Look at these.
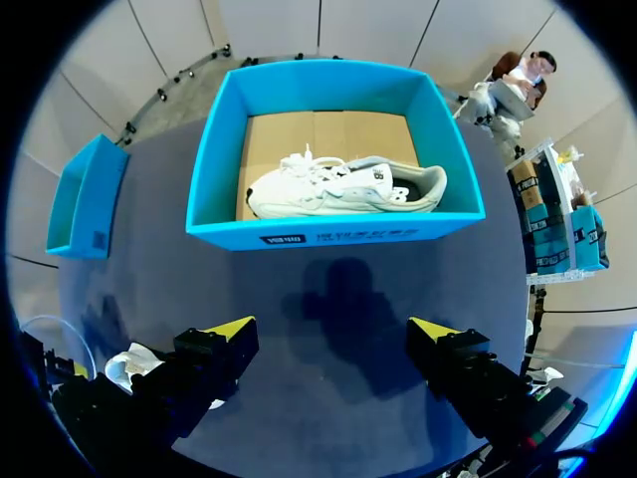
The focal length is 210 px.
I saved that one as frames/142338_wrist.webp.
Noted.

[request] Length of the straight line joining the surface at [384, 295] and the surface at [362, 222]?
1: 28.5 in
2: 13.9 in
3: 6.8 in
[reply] 3
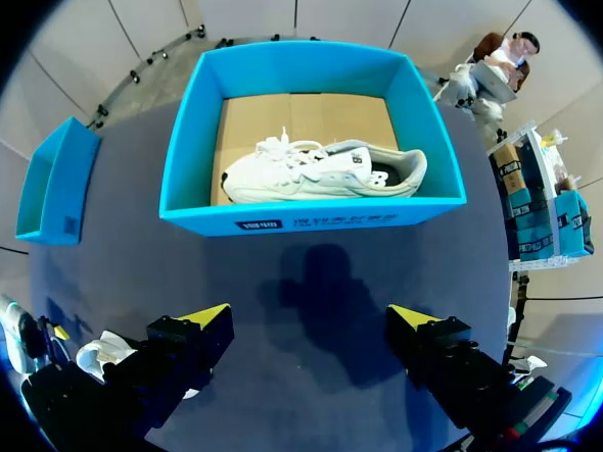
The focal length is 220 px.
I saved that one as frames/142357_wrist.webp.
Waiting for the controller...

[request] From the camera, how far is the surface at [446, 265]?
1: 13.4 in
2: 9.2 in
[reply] 1
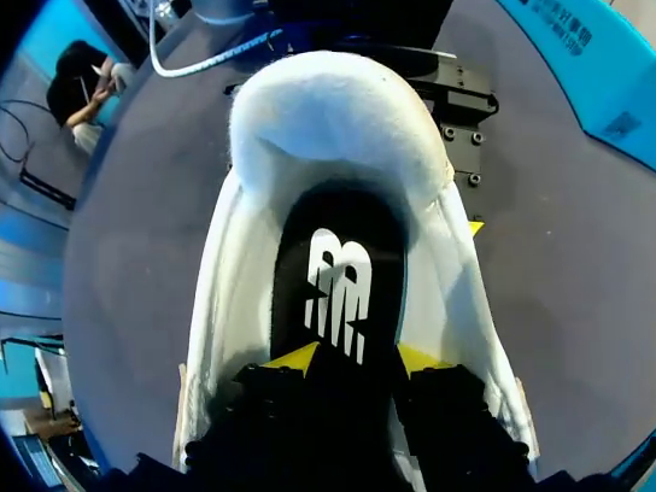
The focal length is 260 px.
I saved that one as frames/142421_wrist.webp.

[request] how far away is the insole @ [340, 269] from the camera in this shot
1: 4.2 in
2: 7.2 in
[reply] 1
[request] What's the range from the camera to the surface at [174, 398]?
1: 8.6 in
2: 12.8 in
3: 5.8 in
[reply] 3
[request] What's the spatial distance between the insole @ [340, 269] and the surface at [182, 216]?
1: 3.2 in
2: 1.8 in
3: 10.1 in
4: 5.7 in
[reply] 4
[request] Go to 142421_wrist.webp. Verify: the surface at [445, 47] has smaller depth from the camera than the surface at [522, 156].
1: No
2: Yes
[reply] 1
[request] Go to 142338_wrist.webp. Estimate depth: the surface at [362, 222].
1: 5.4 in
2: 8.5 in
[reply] 2
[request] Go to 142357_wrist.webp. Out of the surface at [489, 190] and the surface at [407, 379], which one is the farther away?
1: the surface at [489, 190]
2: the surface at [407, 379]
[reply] 1
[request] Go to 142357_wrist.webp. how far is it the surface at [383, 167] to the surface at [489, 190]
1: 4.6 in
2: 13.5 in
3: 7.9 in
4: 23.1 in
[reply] 2
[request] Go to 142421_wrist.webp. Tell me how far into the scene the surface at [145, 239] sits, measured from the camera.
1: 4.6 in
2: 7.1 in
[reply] 2
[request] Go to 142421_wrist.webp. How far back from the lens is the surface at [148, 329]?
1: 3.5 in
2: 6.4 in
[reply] 2
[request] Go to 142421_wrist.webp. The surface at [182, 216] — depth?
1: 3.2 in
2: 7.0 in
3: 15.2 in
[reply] 2
